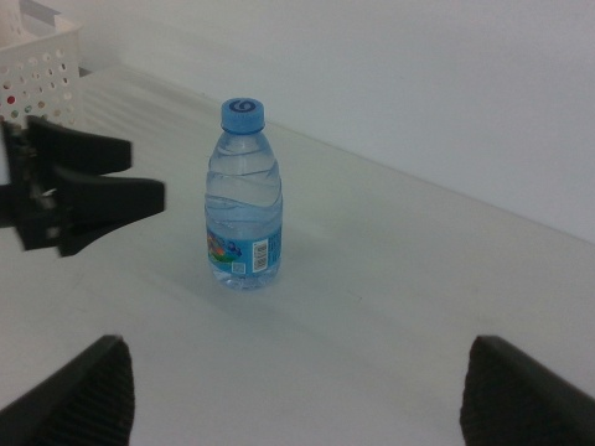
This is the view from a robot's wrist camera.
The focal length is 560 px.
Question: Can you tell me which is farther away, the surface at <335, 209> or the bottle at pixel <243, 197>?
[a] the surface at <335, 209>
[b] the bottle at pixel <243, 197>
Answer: a

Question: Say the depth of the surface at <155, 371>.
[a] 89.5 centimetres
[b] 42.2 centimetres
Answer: b

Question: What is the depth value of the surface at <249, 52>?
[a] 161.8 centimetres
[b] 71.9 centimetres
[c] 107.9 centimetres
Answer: b

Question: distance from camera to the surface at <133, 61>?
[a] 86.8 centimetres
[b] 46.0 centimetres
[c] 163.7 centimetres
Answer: a

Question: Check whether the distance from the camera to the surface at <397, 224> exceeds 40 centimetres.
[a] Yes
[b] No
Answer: a

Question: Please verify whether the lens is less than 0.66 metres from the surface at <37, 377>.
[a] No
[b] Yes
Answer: b

